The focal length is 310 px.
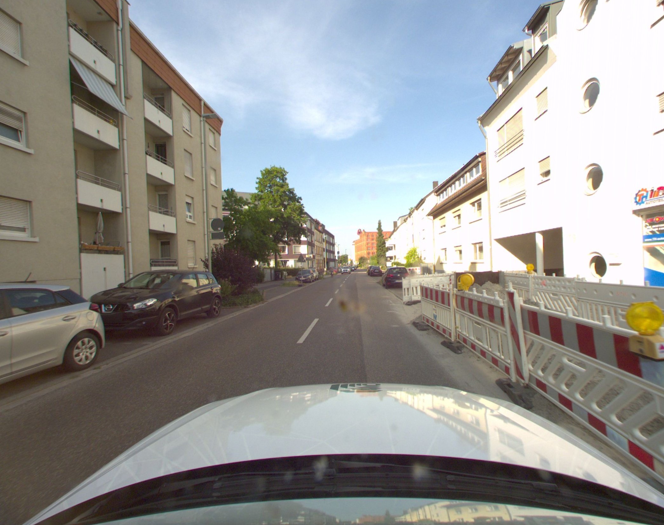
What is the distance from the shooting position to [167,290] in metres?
8.25

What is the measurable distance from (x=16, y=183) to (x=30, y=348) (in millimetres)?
8443

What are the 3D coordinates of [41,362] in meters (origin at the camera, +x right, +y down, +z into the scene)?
(-4.12, 1.41, 4.66)

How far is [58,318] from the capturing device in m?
5.00

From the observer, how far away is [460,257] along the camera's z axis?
23.6 m

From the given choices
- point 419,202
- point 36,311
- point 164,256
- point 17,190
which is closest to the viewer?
point 36,311

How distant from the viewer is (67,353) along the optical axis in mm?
5049

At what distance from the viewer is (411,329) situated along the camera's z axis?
731 centimetres

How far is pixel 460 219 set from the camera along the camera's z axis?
22512 mm

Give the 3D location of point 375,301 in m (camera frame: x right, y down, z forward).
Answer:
(1.94, 1.69, 13.27)

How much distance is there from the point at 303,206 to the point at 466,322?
153 ft

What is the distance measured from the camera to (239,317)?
1079cm

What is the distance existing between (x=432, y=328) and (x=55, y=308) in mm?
6973

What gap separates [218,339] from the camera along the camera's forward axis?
7254mm

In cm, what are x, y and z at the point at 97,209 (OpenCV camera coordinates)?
(-963, -214, 1345)

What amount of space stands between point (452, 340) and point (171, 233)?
56.5 feet

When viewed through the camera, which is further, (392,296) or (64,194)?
(392,296)

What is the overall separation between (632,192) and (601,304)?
5449mm

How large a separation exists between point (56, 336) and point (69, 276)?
8.47 meters

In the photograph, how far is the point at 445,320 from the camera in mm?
6101

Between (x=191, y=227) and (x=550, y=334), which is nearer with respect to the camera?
(x=550, y=334)

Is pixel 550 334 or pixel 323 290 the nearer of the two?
pixel 550 334

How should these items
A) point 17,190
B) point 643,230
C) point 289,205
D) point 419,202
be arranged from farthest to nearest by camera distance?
1. point 289,205
2. point 419,202
3. point 17,190
4. point 643,230
